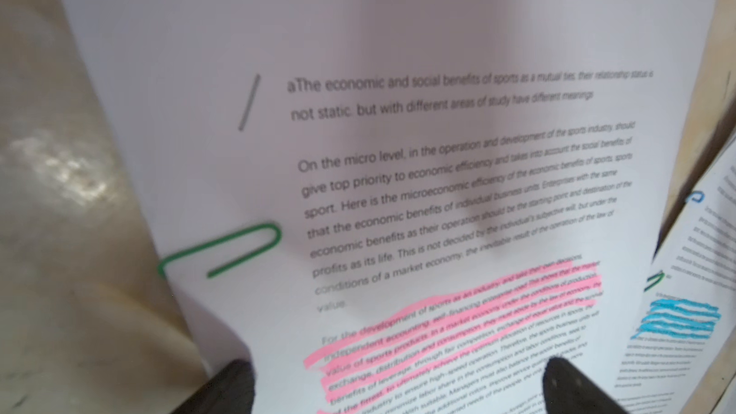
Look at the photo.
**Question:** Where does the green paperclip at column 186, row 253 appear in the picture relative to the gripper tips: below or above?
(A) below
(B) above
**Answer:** (B)

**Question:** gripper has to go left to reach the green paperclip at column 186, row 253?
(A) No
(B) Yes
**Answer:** (B)

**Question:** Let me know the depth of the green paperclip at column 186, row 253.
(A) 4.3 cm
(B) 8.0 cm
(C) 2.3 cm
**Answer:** (B)

